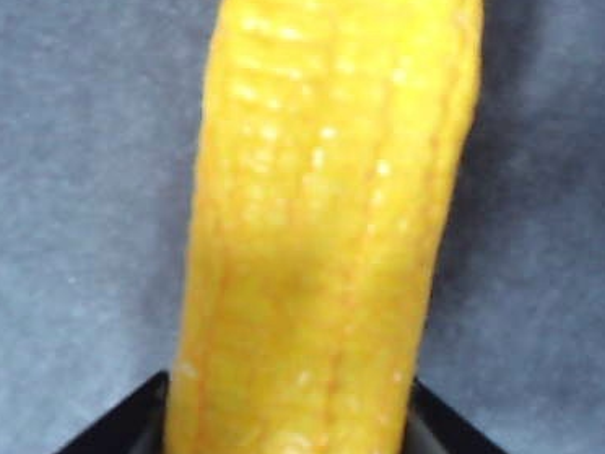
> Please tell me the depth of pixel x=327, y=145 as seen from the camera. Tell me briefly.
Its depth is about 0.097 m.
> Depth reading at pixel x=116, y=396? Tell me briefly.
Depth: 0.147 m.
> When you look at this photo, can you tell me which of the two, pixel x=423, y=362 or pixel x=365, y=292, is positioned farther away from the camera that took it? Tell me briefly.
Pixel x=423, y=362 sits farther back.
> Pixel x=490, y=324 is how far from the camera? Tell me briefly.
Its depth is about 0.133 m.
> Find the distance between pixel x=171, y=179 and the camera. Tell me briefly.
0.136 m from the camera.
> If I'm looking through this camera, how far away is pixel x=142, y=43? Tell me briefly.
I'd estimate 0.132 m.
